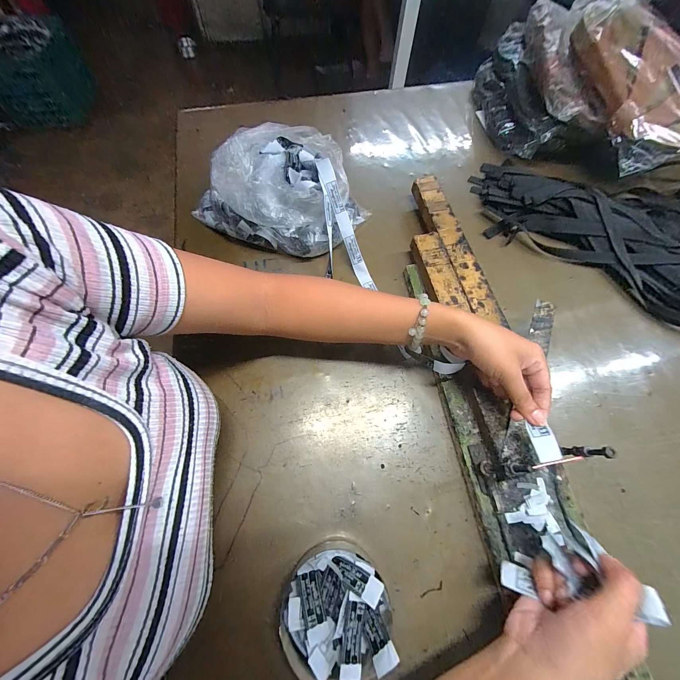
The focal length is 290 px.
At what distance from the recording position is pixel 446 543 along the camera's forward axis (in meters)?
0.308

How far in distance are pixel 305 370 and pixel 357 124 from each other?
1.741 ft

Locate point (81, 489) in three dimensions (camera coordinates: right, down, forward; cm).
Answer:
(-14.7, 8.5, 16.3)

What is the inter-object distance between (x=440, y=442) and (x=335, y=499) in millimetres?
140

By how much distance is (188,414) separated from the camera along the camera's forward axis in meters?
0.237

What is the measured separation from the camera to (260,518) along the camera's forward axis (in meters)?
0.312

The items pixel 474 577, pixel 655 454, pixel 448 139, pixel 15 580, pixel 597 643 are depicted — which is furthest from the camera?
pixel 448 139

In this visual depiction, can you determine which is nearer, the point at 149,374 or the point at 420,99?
the point at 149,374

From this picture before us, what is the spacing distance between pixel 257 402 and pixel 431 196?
15.94 inches

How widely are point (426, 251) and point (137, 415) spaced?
37.9 cm

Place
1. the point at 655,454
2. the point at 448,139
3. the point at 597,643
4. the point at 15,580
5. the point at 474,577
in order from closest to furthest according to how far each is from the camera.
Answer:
the point at 15,580, the point at 597,643, the point at 474,577, the point at 655,454, the point at 448,139

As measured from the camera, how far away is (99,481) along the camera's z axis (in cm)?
17.3

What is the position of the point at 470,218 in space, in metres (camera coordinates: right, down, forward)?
(0.225, -0.210, 0.494)

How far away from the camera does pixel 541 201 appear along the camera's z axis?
463 mm

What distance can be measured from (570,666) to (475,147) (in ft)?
2.377

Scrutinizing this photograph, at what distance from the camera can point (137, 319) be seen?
21.2 cm

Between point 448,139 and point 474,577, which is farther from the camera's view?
point 448,139

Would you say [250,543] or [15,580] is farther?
[250,543]

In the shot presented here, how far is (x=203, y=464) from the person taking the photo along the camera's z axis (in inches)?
9.63

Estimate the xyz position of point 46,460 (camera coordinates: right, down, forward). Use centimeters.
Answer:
(-15.2, 6.3, 14.8)

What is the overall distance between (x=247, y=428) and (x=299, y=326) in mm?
146

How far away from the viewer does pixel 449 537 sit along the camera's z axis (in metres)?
0.310

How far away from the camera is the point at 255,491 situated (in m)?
0.323
